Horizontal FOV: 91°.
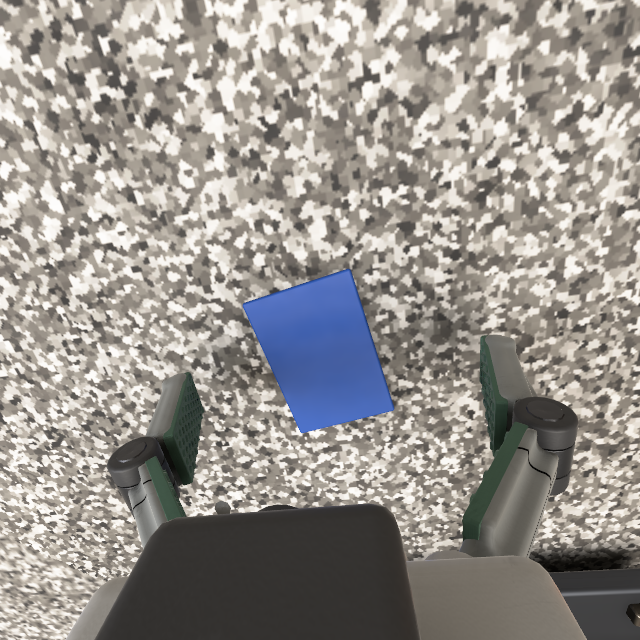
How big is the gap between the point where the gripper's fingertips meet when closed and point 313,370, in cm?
2.4

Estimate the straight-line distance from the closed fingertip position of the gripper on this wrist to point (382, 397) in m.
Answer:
0.044

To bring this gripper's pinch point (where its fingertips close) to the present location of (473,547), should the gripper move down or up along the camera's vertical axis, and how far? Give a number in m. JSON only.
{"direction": "down", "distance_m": 0.023}

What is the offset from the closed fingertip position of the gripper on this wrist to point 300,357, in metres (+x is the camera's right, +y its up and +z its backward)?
(-0.017, 0.006, -0.020)

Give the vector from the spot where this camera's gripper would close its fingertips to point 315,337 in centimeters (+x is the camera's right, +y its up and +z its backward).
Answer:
(-0.8, 1.8, -1.5)

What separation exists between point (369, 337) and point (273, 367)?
5.7 centimetres

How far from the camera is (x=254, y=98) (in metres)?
0.134

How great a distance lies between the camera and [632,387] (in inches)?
6.96

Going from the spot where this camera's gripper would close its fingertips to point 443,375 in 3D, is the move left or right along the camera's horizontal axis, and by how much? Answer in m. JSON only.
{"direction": "right", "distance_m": 0.064}

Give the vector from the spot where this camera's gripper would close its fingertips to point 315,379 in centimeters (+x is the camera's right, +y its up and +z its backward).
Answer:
(-0.9, -0.7, -2.5)

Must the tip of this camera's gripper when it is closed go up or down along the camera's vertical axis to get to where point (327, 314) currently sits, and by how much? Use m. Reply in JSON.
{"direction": "up", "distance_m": 0.030}

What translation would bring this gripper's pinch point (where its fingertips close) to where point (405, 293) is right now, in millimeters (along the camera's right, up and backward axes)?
(38, 41, -7)

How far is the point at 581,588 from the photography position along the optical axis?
20.6cm

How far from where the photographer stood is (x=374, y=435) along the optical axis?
0.647 ft

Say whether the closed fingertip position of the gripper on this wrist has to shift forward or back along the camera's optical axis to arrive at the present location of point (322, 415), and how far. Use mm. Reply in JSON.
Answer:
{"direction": "forward", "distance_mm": 34}

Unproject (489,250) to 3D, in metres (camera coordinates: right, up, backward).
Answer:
(0.082, 0.034, -0.153)

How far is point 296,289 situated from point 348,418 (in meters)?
0.085

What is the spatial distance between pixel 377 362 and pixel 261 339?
0.065 metres

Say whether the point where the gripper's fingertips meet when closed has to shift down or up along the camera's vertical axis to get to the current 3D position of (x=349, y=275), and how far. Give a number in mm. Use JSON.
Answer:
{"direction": "up", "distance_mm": 49}

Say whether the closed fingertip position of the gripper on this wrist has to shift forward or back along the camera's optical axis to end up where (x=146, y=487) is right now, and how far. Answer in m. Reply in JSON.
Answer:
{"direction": "back", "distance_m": 0.063}
